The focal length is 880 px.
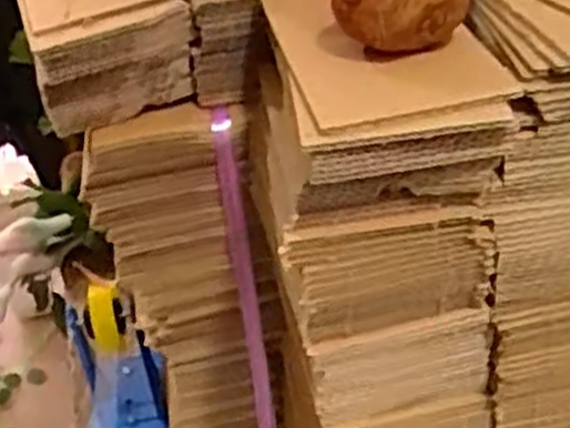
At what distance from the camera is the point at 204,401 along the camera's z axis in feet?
1.861

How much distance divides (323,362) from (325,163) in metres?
0.092

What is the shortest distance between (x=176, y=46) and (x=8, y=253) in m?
0.500

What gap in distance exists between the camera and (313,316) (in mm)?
359

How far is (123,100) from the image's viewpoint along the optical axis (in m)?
0.473

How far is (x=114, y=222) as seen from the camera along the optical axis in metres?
0.493

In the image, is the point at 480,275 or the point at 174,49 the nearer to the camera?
the point at 480,275

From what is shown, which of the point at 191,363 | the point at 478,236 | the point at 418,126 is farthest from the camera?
the point at 191,363

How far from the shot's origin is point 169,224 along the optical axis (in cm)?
49.8

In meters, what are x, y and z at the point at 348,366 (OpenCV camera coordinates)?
(0.027, 0.066, 0.374)

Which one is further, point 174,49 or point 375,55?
point 174,49

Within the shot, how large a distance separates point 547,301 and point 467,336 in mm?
38

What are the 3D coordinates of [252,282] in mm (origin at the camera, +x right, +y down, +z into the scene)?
(-19, 41, 524)

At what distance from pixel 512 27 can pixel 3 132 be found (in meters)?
2.156

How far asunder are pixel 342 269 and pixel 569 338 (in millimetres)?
114

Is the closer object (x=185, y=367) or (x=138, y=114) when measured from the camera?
(x=138, y=114)

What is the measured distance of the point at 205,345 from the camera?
54.1 cm

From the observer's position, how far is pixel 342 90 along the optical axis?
1.267 feet

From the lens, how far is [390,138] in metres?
0.319

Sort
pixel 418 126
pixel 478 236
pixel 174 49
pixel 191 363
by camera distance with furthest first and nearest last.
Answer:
pixel 191 363
pixel 174 49
pixel 478 236
pixel 418 126

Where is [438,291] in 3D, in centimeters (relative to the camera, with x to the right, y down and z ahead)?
(6.5, 3.2, 36.6)

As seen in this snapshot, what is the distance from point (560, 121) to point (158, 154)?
0.221 meters

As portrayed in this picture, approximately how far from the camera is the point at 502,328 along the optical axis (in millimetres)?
380
